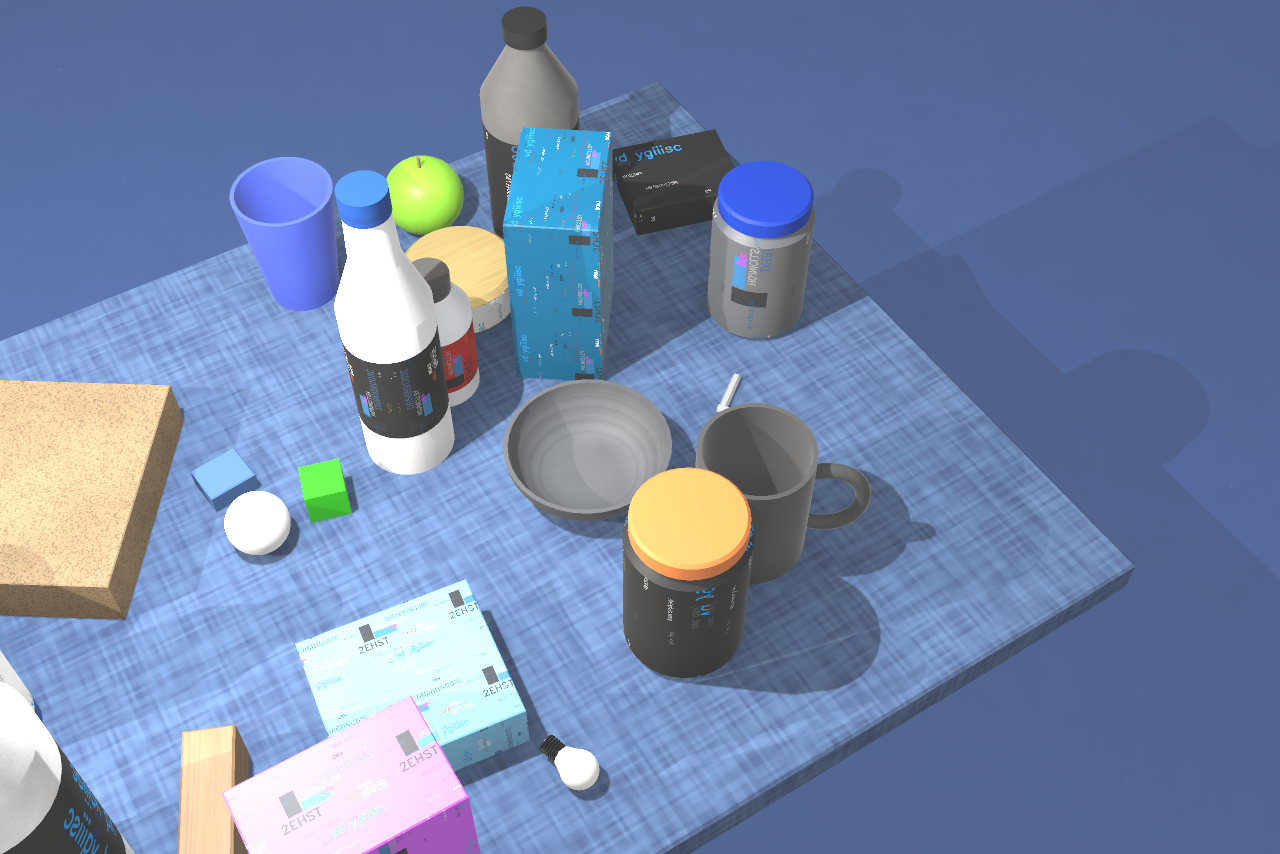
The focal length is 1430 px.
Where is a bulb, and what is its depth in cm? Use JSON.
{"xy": [572, 763], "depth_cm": 81.5}
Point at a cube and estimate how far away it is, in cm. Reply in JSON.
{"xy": [324, 490], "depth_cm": 92.6}
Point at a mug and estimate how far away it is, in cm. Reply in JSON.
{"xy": [774, 466], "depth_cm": 92.7}
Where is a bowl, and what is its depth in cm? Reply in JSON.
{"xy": [586, 448], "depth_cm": 97.7}
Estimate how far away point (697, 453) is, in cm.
86.3
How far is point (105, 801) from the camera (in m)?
0.823
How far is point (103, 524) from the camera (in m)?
0.893
